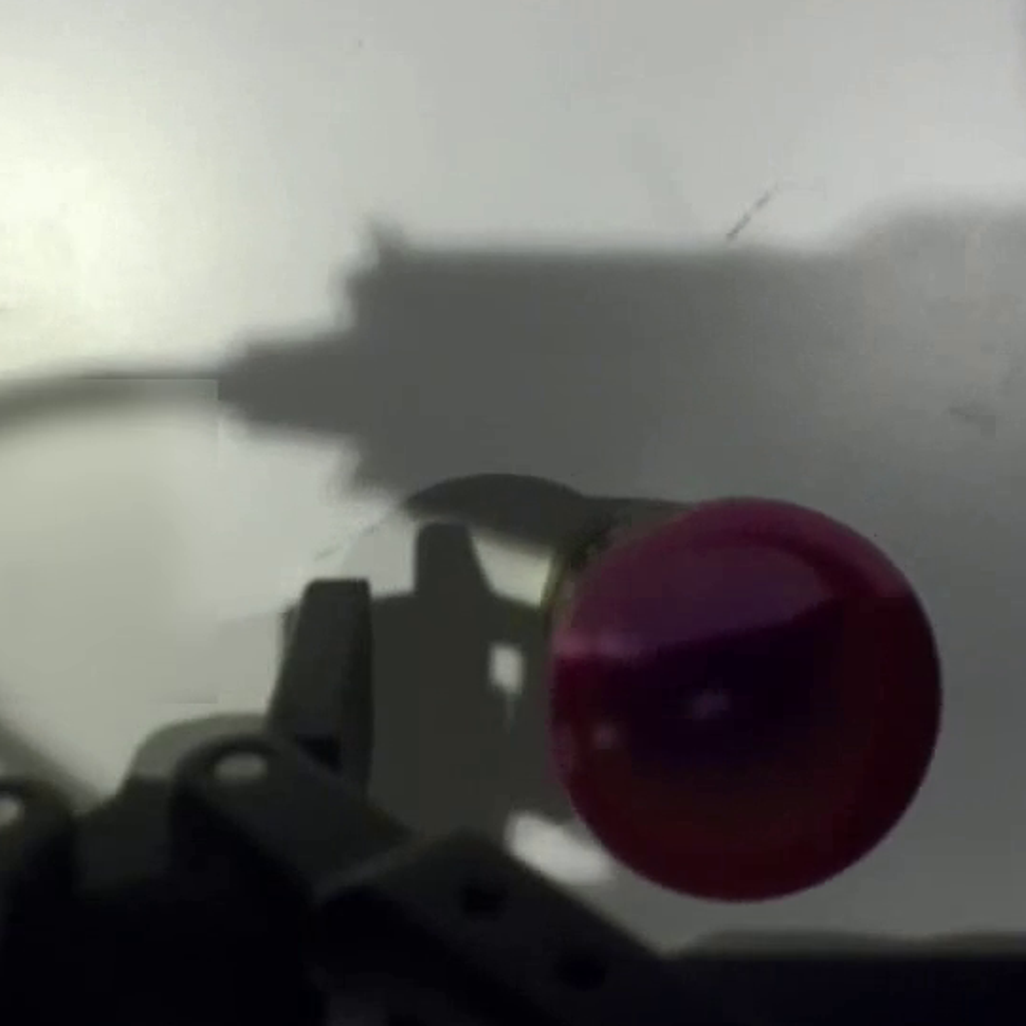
Not the length, the width: how wide is the purple-red lid (centimetres)?
about 5.2 cm
Could you estimate how far the purple-red lid is from the camera (centimetres)?
about 18.4 cm
